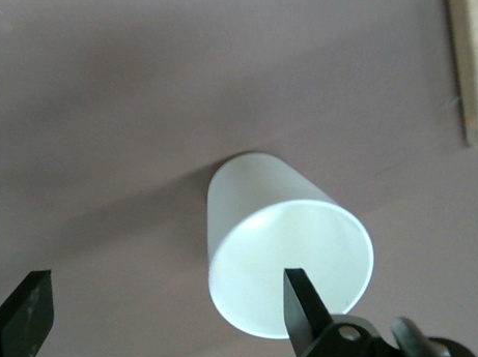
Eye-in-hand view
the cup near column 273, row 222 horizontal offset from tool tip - 6.2cm right
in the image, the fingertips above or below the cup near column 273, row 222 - below
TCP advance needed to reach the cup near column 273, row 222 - 9.1cm
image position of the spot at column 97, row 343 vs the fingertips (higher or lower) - lower
